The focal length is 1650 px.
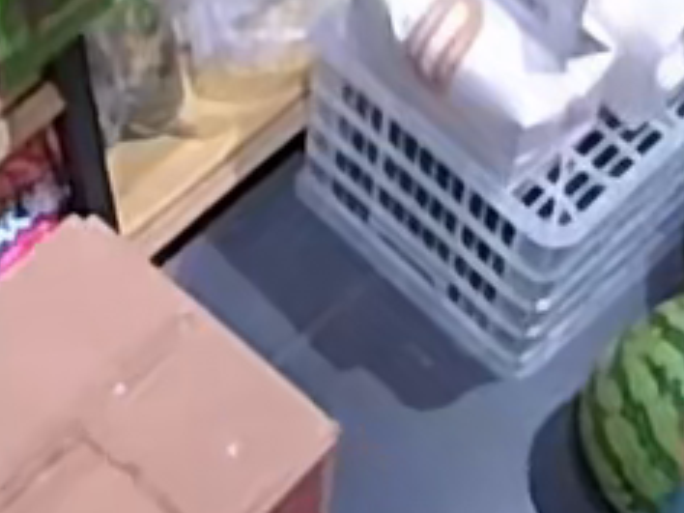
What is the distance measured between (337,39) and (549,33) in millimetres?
356

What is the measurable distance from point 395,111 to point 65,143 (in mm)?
357

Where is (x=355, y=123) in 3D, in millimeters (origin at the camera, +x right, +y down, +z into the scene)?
(13, -141, 1783)

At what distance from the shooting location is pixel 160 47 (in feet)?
5.93

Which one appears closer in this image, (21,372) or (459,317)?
(21,372)

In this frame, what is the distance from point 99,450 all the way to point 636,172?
61.4 cm

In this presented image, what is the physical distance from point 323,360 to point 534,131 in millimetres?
476

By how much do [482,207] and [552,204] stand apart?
8.1cm

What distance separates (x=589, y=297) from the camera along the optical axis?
5.942ft

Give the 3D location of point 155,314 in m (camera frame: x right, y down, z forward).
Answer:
(-0.173, 0.053, 1.519)

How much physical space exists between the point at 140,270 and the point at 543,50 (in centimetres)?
42.3

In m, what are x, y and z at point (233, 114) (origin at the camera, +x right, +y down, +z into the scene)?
(-0.120, -0.156, 1.839)

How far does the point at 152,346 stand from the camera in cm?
149.6

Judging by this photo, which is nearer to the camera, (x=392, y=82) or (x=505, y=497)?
(x=392, y=82)

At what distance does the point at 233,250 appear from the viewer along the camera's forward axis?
1.94 m

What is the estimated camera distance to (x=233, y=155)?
1848 millimetres

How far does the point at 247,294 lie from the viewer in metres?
1.95

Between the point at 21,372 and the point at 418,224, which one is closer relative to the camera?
the point at 21,372

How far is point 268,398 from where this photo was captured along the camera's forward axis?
1.46 m

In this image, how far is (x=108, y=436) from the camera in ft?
4.80

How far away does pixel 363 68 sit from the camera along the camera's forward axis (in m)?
1.73
